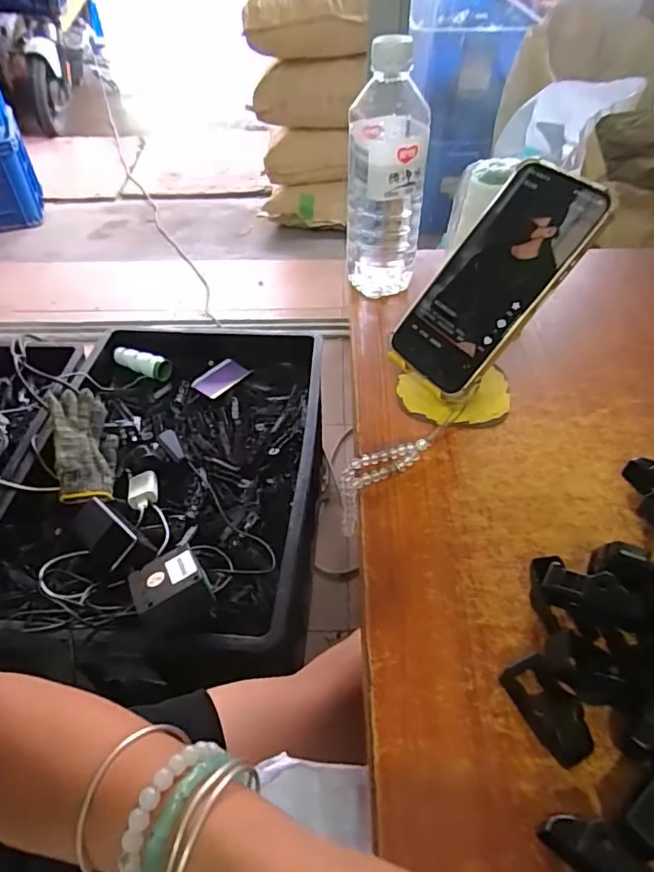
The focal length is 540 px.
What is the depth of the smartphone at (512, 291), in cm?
39.1
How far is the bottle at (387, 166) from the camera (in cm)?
49.9
